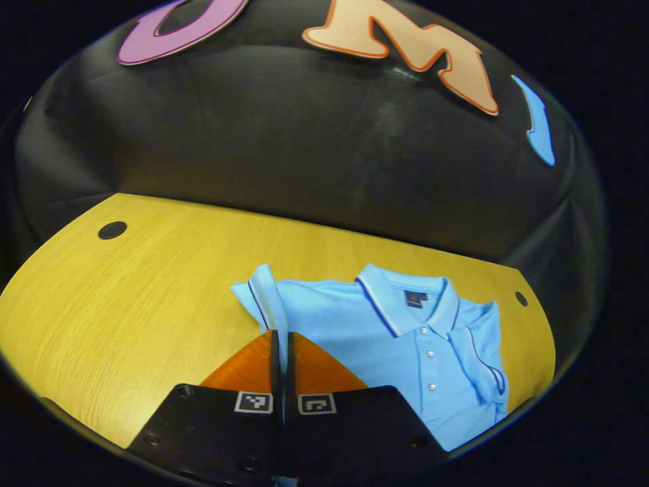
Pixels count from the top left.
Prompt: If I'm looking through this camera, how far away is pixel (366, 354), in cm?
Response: I'd estimate 18.3 centimeters.

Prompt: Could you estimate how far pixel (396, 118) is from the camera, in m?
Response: It's 0.243 meters away.

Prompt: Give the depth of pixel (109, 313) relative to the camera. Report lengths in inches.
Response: Looks like 4.6 inches.

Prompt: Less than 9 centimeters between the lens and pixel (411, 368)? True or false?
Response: false

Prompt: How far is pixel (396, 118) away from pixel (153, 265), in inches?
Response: Best guess: 14.9 inches.

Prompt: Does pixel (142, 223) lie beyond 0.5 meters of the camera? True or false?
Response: false

